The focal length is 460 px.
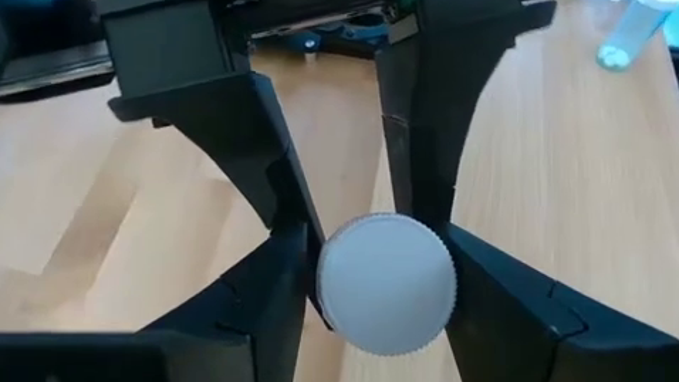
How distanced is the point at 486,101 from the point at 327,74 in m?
0.246

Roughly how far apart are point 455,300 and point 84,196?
43.3 centimetres

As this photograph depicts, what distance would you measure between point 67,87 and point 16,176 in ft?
1.270

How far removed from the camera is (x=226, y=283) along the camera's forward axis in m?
0.075

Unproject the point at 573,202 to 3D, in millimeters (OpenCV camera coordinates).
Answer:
(138, 6, 275)

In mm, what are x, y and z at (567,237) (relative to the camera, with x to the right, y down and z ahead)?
(129, 26, 265)

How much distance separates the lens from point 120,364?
35 mm

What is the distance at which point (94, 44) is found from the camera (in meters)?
0.102

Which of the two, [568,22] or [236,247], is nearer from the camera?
[568,22]

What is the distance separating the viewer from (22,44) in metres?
0.088

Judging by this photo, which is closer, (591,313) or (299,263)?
(591,313)

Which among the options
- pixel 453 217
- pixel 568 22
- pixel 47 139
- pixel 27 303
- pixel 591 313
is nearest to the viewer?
pixel 591 313

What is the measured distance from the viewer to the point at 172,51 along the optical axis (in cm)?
9.4

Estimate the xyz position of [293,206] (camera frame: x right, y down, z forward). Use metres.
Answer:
(-0.012, 0.004, 0.115)

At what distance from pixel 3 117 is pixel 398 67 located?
522 mm

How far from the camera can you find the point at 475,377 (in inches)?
3.27

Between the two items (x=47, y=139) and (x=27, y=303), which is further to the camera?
(x=47, y=139)

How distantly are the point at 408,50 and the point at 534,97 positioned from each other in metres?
0.242

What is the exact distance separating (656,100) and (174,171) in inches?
15.96

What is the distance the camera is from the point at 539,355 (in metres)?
0.063

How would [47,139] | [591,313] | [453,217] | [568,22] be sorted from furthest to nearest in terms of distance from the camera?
[47,139], [568,22], [453,217], [591,313]

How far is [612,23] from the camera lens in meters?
0.355

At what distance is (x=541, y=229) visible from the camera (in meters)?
0.267
